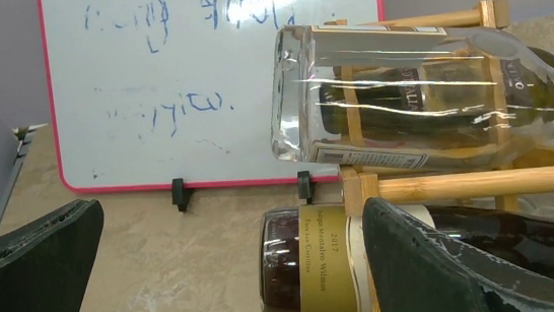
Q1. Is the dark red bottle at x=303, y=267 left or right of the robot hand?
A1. right

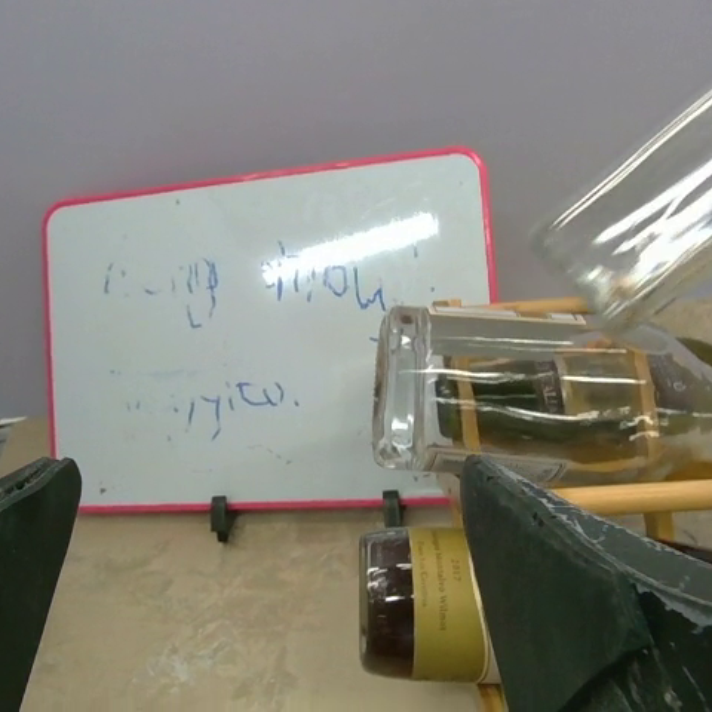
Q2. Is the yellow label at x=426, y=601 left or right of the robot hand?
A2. right

